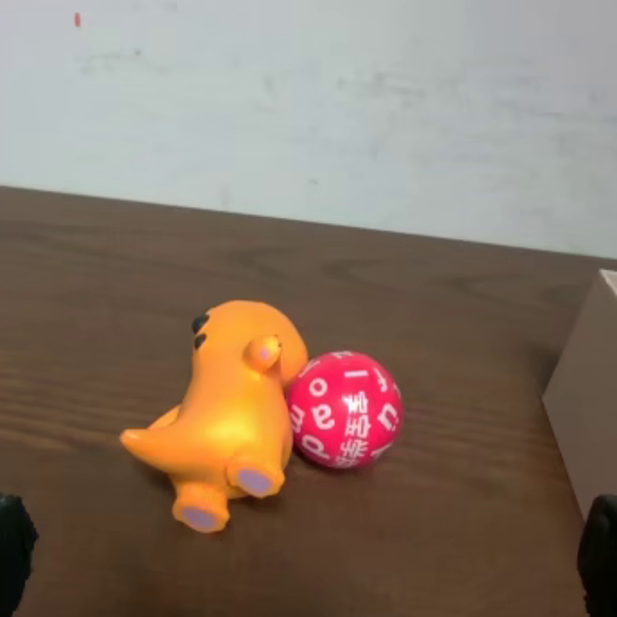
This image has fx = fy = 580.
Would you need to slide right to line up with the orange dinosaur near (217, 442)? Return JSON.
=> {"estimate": false}
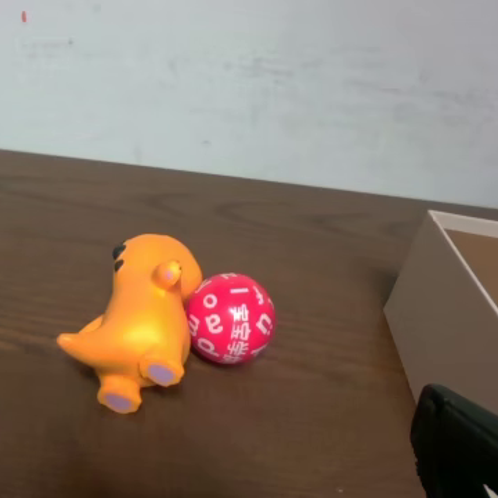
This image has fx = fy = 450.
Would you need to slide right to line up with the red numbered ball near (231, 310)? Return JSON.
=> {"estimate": true}
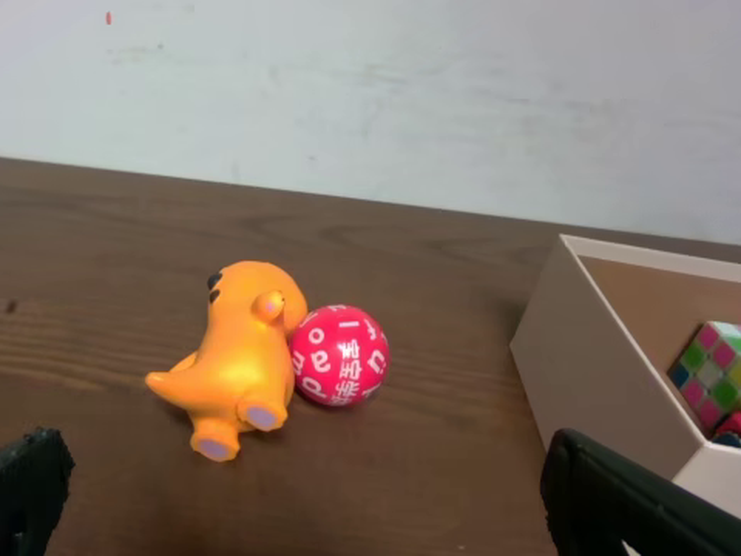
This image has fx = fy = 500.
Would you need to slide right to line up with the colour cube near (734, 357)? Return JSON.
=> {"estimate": true}
